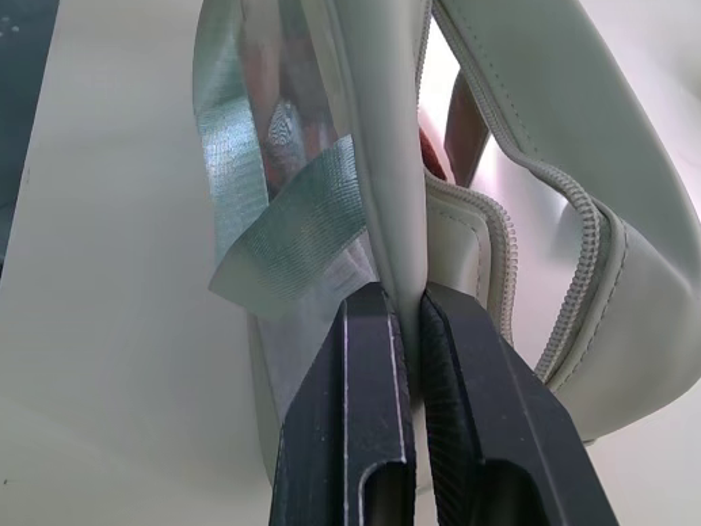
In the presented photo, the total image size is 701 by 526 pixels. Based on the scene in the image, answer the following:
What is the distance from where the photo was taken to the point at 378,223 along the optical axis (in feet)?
0.296

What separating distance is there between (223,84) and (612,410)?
0.559 feet

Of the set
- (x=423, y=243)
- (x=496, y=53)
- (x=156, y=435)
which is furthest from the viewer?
(x=156, y=435)

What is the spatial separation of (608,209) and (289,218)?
72 millimetres

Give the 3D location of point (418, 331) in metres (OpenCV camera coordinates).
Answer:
(0.011, 0.011, 0.087)

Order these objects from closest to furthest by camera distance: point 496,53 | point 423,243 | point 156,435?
point 423,243 → point 496,53 → point 156,435

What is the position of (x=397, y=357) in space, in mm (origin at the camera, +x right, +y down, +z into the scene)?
(6, 12, 71)

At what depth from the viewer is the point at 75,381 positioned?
0.220 metres

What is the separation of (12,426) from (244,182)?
13.5 centimetres

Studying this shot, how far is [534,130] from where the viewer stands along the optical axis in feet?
0.399

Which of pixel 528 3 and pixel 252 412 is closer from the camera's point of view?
pixel 528 3

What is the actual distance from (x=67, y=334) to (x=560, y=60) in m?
0.216

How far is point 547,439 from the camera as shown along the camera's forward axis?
0.199 feet

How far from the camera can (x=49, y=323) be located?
23.1cm

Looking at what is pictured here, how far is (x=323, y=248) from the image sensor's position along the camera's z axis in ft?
0.419

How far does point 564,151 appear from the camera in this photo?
4.67 inches

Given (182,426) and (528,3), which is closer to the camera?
(528,3)

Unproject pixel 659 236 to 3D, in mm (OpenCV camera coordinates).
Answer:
(62, -5, 107)

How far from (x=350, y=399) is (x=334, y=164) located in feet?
0.219

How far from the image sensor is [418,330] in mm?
87

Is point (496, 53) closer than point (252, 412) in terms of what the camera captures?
Yes

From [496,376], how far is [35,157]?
283 mm

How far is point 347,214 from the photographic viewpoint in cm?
11.6
